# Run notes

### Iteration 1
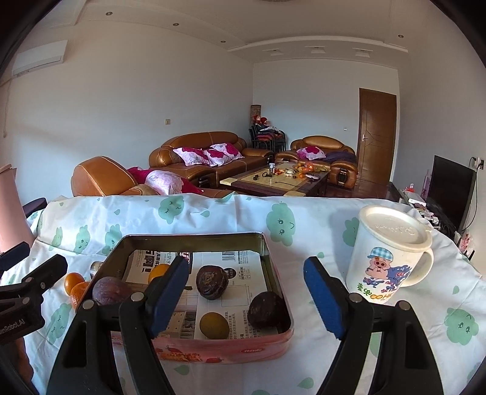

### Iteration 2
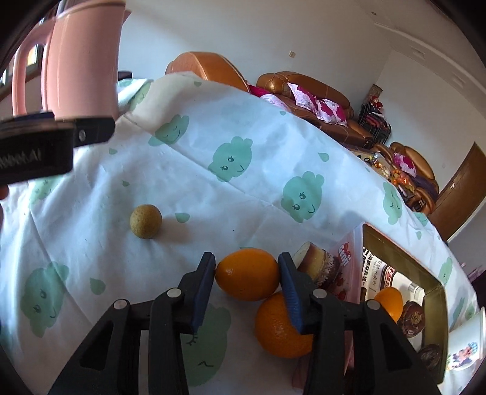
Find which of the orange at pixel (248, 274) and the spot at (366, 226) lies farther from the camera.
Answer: the spot at (366, 226)
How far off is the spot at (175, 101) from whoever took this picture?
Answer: 223 millimetres
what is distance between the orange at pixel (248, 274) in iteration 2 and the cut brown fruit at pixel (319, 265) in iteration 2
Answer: 56 millimetres
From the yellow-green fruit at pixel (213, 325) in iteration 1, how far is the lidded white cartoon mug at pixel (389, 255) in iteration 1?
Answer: 174 millimetres
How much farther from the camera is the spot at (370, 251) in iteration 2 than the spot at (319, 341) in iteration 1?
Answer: 29 millimetres
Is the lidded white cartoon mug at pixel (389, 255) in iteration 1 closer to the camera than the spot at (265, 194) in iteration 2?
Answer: yes
